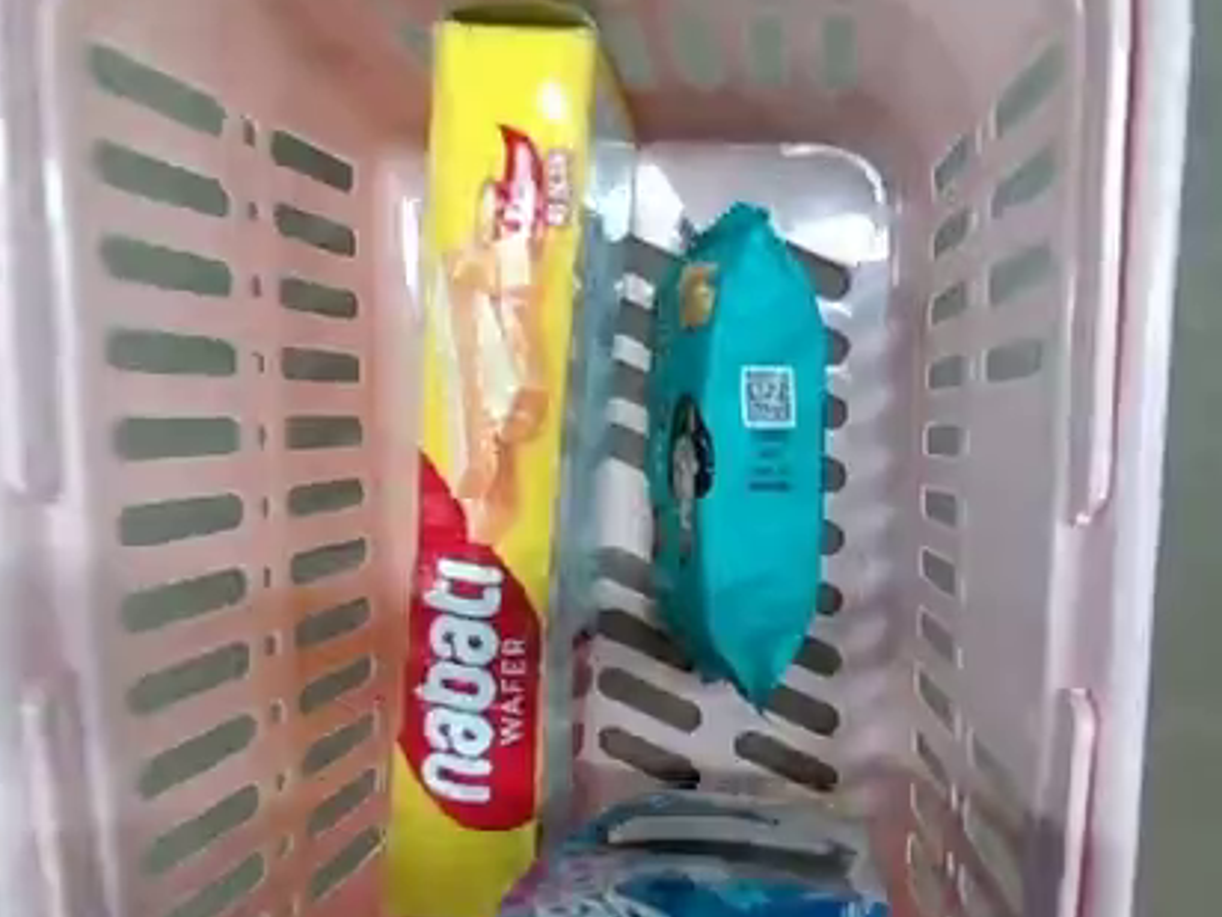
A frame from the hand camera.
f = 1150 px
[request] Give an estimate of the distance between the pink basket at (176, 75) and the teal packet at (734, 393).
(A) 5 in
(B) 10 in
(C) 3 in
[reply] A
[request] What's the range from the camera to the teal packet at (734, 393)?
(A) 19 in
(B) 11 in
(C) 7 in
[reply] B
[request] What's the camera's distance to the pink basket?
(A) 6 in
(B) 9 in
[reply] B
[request] How long is the teal packet at (734, 393) in reality?
(A) 5 in
(B) 9 in
[reply] A
